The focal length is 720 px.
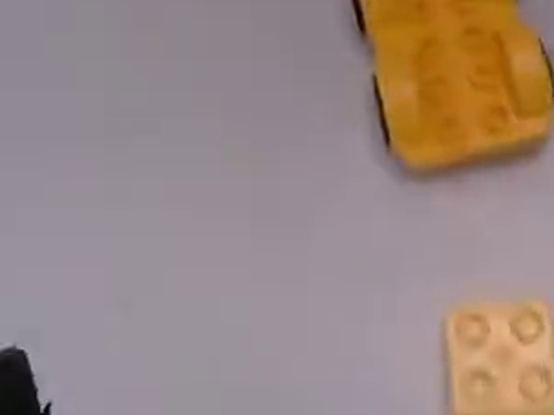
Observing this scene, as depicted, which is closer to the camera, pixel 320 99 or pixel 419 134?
pixel 419 134

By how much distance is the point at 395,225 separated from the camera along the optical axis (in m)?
0.24

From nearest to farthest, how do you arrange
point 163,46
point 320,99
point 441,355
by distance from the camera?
point 441,355 → point 320,99 → point 163,46

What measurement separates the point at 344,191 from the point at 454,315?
0.194 ft

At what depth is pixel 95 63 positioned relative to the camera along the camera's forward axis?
0.30 meters

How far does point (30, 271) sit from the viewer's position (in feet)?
0.90

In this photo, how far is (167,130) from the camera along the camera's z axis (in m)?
0.28

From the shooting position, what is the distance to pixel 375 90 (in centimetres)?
24.9

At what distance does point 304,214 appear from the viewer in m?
0.25

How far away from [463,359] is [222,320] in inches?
3.23

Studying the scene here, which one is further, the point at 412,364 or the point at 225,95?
the point at 225,95

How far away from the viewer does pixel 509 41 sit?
22.5cm

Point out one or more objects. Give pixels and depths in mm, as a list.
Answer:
- block (511, 388): 207 mm

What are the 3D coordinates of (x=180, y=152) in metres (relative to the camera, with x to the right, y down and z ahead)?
(-0.035, -0.021, 0.275)

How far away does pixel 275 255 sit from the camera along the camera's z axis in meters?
0.25

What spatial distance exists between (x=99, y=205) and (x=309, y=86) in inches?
3.50

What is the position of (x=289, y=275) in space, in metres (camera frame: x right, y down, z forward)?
(0.005, 0.022, 0.248)

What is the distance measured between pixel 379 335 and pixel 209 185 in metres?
0.08
